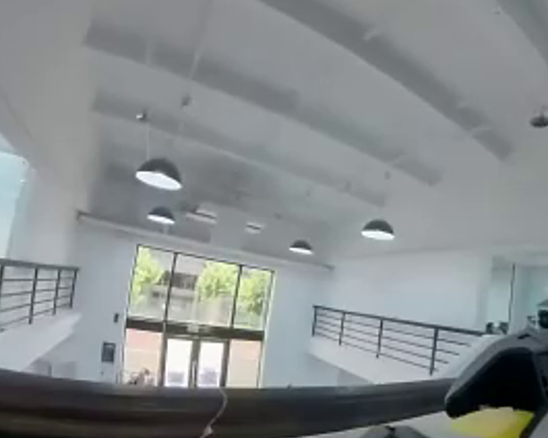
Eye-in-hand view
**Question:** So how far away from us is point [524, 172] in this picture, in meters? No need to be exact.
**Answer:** 3.65m.

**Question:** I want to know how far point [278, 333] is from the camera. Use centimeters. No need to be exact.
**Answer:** 683cm.

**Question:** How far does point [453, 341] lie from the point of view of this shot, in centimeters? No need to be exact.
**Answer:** 399cm.

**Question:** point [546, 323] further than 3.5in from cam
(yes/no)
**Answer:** Yes.

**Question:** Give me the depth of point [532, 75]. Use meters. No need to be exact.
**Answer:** 2.37m.

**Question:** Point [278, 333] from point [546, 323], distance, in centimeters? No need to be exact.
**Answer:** 709cm.

